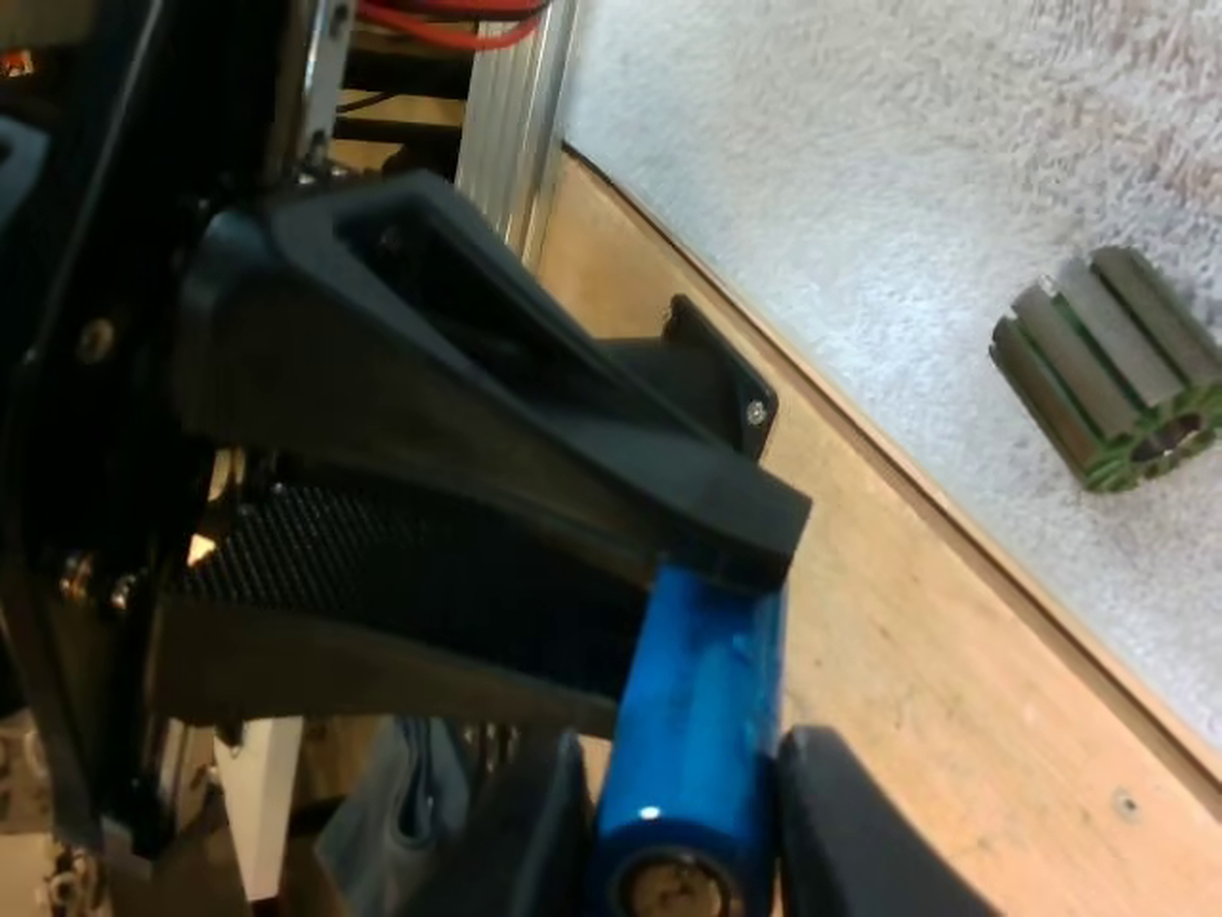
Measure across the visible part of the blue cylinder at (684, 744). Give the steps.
Actual size ≈ 1.5 cm
Edges: (615, 740), (773, 750)
Size in pixels = √((773 - 615)² + (750 - 740)²) = 158 px
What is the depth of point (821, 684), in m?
0.398
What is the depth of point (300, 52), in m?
0.141
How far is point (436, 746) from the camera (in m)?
0.708
